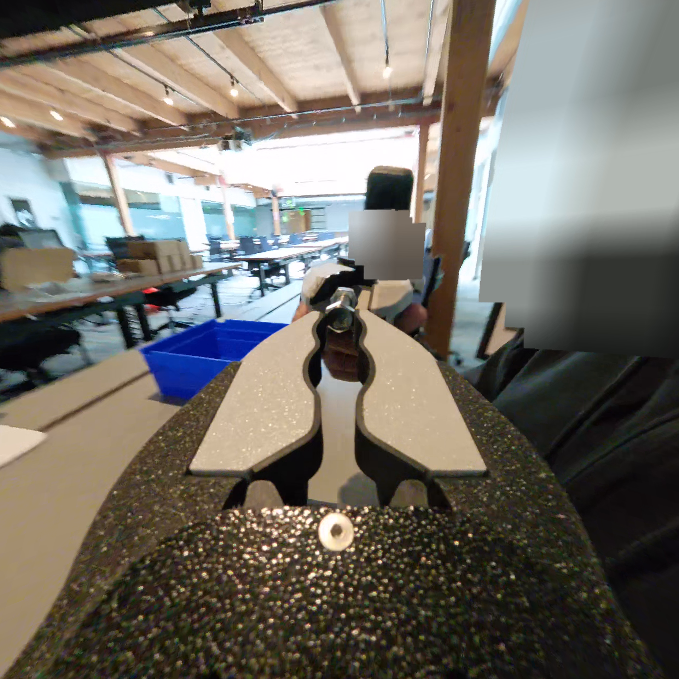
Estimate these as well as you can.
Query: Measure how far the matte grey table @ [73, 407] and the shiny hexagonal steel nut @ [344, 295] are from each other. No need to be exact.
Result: 26 in
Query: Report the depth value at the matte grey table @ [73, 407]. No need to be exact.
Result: 21 in
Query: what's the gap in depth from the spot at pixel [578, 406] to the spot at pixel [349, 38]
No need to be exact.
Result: 139 in
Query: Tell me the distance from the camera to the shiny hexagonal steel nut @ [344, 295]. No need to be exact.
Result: 6 in
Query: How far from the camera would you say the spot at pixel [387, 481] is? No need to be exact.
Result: 3 in
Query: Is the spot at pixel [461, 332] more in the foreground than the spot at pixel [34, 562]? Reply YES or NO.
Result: NO
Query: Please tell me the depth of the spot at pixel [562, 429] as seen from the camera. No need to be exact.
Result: 9 in
